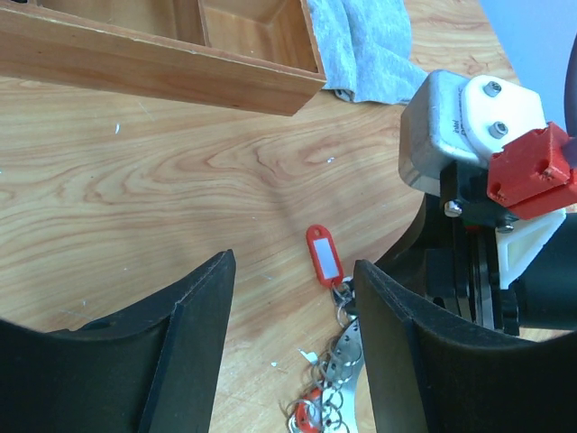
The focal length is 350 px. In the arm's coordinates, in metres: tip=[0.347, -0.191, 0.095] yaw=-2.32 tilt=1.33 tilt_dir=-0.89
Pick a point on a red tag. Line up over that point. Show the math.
Red tag: pixel (319, 239)
Spot straight below the gripper: (223, 297)
Offset right in the image ≈ 0.071 m
Offset up in the image ≈ 0.052 m
Image right, in the arm's axes = (cos(yaw), sin(yaw)) = (cos(-2.32), sin(-2.32)) = (-0.681, -0.732)
Image up, in the arm's axes = (-sin(yaw), cos(yaw)) = (0.732, -0.681)
Move = offset right × image right + offset up × image up = 0.071 × (-0.681, -0.732) + 0.052 × (0.732, -0.681) = (-0.010, -0.087) m
New position = tip + move = (0.347, -0.191) + (-0.010, -0.087) = (0.337, -0.278) m
Distance to move = √((-0.010)² + (-0.087)²) = 0.088 m
Lined up before moving (within 0.02 m)? 0.088 ≥ 0.02, so no
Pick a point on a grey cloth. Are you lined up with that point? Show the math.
Grey cloth: pixel (363, 35)
Spot straight below the gripper: (223, 297)
Offset right in the image ≈ 0.098 m
Offset up in the image ≈ 0.255 m
Image right, in the arm's axes = (cos(yaw), sin(yaw)) = (cos(-2.32), sin(-2.32)) = (-0.681, -0.732)
Image up, in the arm's axes = (-sin(yaw), cos(yaw)) = (0.732, -0.681)
Move = offset right × image right + offset up × image up = 0.098 × (-0.681, -0.732) + 0.255 × (0.732, -0.681) = (0.120, -0.245) m
New position = tip + move = (0.347, -0.191) + (0.120, -0.245) = (0.467, -0.436) m
Distance to move = √(0.120² + (-0.245)²) = 0.273 m
Lined up (within 0.02 m)? 0.273 ≥ 0.02, so no
